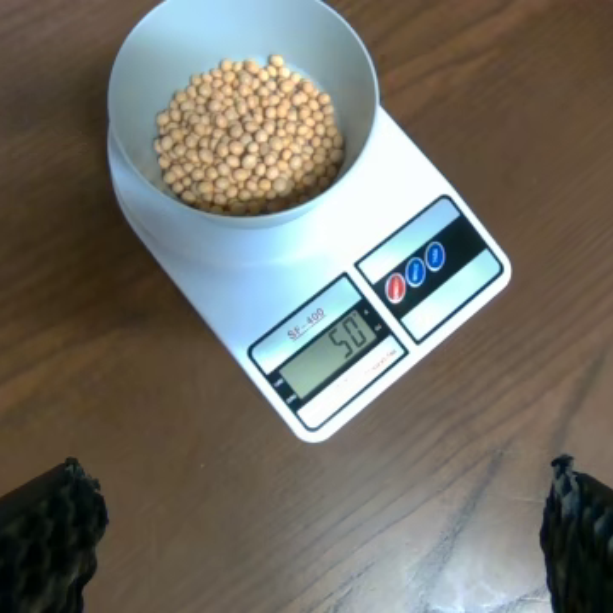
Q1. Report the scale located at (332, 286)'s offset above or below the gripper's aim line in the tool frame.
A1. Down by 4.8 cm.

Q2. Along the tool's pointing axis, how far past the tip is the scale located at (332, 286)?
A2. About 19.8 cm.

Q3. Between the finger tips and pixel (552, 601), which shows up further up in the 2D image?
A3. The finger tips.

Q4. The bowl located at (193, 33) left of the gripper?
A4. Yes.

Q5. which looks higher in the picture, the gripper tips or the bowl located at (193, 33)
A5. The bowl located at (193, 33).

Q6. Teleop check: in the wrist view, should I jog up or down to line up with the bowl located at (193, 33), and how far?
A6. Up by 7.4 cm.

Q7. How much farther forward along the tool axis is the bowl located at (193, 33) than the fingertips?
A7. About 22.8 cm.

